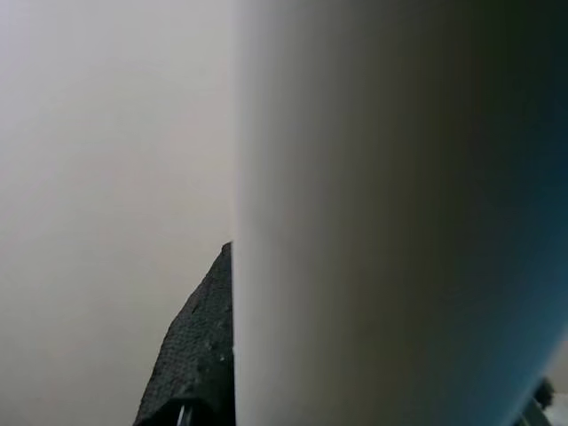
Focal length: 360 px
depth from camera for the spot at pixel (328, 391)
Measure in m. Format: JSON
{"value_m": 0.061}
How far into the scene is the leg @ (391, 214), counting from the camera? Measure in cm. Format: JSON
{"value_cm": 5.1}
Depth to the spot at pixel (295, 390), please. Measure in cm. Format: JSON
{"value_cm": 6.3}
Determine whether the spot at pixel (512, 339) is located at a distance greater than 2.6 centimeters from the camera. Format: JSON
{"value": true}
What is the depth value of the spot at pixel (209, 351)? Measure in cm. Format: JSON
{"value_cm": 6.6}
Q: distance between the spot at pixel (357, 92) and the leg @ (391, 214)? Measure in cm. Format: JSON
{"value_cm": 1.7}
